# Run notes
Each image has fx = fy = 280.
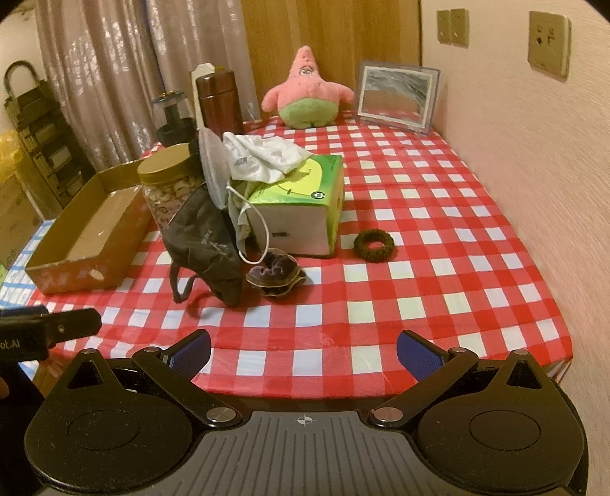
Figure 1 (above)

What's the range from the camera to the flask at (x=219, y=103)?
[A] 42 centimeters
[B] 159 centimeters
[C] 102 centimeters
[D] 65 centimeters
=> [D] 65 centimeters
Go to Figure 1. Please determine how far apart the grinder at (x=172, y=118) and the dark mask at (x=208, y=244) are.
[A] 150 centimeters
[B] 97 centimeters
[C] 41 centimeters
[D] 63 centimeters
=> [D] 63 centimeters
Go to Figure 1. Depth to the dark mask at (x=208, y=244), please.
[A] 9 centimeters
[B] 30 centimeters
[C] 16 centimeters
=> [B] 30 centimeters
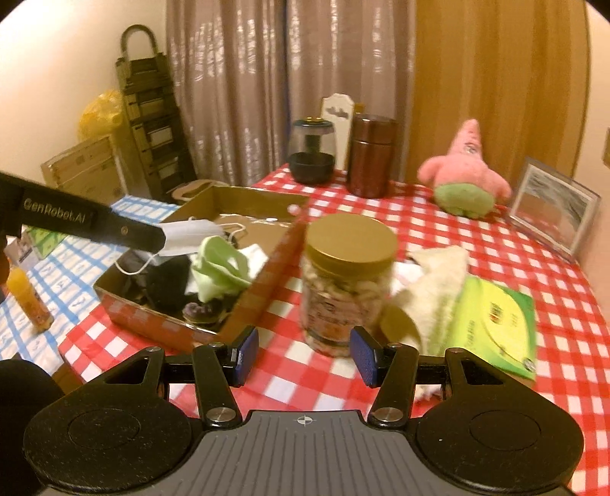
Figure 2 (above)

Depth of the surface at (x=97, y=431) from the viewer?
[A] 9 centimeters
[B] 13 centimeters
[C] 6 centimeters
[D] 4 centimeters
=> [D] 4 centimeters
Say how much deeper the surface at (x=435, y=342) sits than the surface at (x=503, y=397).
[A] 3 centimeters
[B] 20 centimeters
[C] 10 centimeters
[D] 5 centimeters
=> [B] 20 centimeters
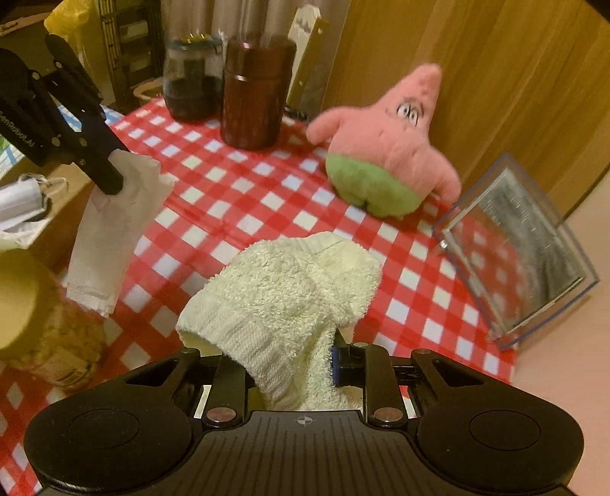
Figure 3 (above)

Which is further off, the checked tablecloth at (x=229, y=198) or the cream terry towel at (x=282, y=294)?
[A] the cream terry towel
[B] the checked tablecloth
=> [B] the checked tablecloth
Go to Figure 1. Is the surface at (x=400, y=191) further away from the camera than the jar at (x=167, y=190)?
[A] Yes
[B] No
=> [A] Yes
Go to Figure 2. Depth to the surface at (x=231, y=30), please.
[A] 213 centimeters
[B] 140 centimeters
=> [B] 140 centimeters
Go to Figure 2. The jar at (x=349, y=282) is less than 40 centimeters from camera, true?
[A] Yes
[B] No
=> [A] Yes
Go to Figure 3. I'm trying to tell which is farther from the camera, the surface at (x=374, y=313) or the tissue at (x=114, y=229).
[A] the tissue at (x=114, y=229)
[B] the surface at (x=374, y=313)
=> [B] the surface at (x=374, y=313)
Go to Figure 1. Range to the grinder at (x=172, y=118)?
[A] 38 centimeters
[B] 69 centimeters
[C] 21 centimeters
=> [B] 69 centimeters
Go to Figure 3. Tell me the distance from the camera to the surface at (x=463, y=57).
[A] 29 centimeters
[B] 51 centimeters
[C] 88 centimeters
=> [A] 29 centimeters
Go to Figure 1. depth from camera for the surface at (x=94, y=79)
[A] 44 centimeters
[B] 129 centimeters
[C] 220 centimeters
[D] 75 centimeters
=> [B] 129 centimeters
